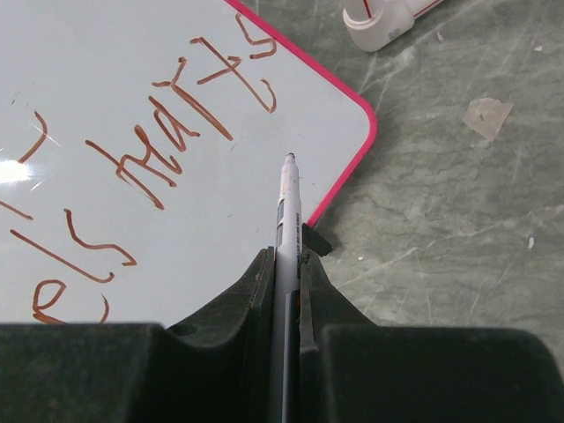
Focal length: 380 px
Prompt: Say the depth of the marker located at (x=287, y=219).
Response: The depth is 0.151 m.

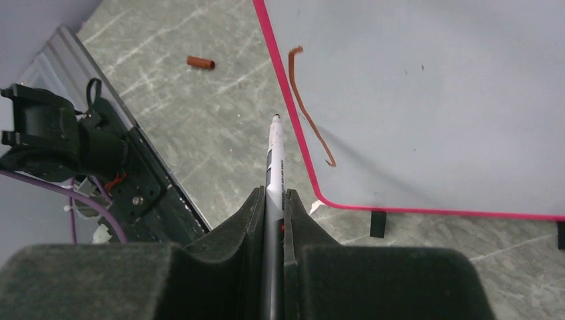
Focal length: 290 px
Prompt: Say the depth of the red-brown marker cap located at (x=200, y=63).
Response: The depth is 0.386 m.

